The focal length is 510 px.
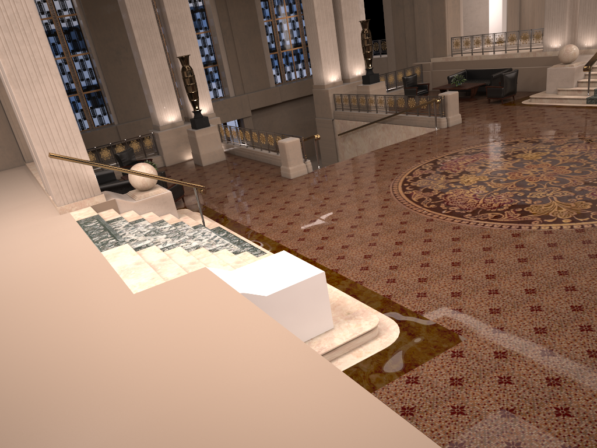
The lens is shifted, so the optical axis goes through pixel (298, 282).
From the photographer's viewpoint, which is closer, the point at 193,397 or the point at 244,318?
the point at 193,397

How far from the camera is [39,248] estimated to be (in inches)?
268

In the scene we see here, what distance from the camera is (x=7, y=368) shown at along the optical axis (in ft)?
13.5

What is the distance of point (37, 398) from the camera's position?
3.67 metres

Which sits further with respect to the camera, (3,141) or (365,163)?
(3,141)

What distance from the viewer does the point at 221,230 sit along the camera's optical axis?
28.6 ft

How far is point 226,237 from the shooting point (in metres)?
8.38

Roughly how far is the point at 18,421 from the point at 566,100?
1464 cm

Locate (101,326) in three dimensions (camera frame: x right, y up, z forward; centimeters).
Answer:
(-172, -38, 448)

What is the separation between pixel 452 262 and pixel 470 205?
2.11 meters

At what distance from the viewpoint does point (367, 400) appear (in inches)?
120

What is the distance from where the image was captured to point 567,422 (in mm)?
3917

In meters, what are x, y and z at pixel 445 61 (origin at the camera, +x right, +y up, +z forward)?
(5.26, 7.91, 18.36)

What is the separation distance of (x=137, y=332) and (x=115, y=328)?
264mm

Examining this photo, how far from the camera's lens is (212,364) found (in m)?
3.67

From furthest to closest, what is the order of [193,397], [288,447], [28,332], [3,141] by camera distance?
[3,141] > [28,332] > [193,397] > [288,447]

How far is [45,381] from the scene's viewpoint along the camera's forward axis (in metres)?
3.84

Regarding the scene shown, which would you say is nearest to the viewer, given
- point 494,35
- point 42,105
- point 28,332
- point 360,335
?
point 28,332

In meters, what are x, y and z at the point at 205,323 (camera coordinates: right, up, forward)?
(-0.77, -0.33, 4.23)

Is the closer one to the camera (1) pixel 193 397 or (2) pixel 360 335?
(1) pixel 193 397

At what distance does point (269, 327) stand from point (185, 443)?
1241mm

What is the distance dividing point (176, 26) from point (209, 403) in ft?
45.0

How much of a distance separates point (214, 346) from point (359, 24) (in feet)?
53.2
